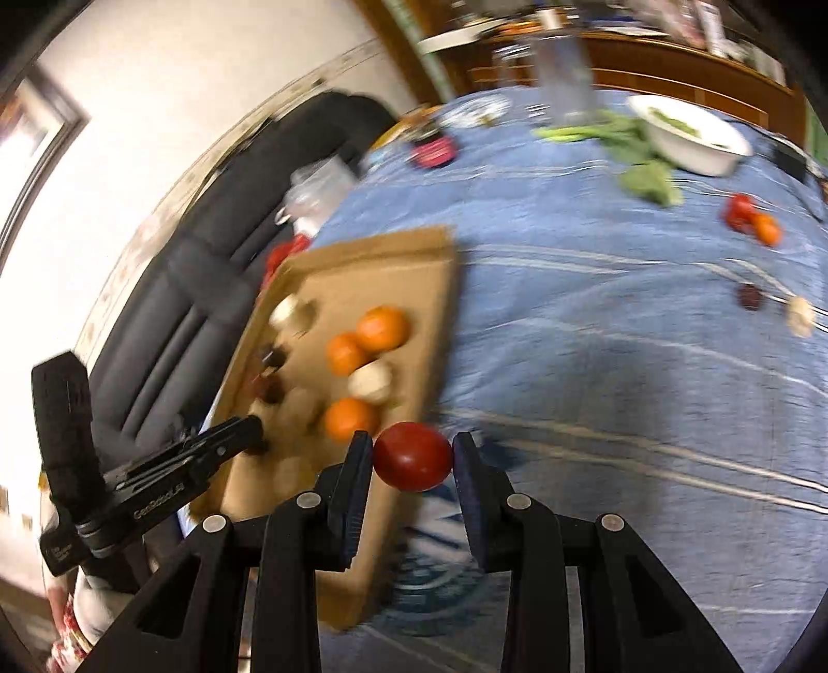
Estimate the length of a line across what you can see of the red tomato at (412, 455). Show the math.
Real size ≈ 2.6 cm
Endpoints: (412, 422), (412, 491)
Size in the image = 491 - 422 = 69 px
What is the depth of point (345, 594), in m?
0.171
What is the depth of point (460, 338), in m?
0.233
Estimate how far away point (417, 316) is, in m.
0.260
